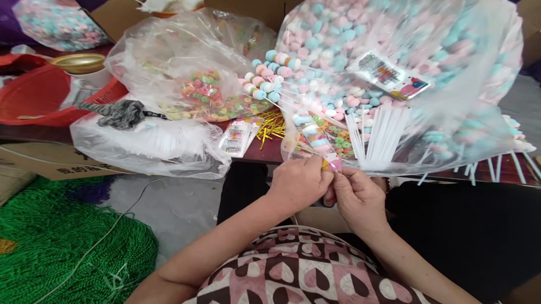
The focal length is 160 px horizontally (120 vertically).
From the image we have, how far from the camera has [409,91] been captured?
0.31m

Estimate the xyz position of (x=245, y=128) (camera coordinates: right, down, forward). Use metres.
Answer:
(-0.061, -0.074, 0.374)

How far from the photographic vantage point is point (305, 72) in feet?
1.15

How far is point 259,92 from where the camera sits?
0.35m

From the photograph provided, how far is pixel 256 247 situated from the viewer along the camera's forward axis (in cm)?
25.2

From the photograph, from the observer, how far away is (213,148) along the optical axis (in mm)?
322

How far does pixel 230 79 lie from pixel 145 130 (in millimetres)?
249

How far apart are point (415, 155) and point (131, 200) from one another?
1.36 meters

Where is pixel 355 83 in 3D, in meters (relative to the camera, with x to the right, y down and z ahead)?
(0.182, -0.195, 0.339)

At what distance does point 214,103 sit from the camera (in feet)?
1.19

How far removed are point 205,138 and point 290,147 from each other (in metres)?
0.20

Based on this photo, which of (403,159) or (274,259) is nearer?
(274,259)

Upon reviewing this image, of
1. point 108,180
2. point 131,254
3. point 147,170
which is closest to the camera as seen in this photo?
point 147,170

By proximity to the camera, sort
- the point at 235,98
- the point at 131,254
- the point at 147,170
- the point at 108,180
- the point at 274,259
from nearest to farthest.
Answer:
1. the point at 274,259
2. the point at 147,170
3. the point at 235,98
4. the point at 131,254
5. the point at 108,180

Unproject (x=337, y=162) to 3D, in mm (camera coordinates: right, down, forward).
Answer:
(96, 19, 224)

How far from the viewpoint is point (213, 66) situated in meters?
0.32

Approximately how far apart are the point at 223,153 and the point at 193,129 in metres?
0.12

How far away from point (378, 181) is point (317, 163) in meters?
0.57

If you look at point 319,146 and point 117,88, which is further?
point 117,88

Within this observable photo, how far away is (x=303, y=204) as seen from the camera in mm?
212

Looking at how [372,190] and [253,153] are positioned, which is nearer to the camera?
[372,190]

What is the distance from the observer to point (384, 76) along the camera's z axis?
32.2 centimetres

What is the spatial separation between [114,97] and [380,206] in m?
0.63
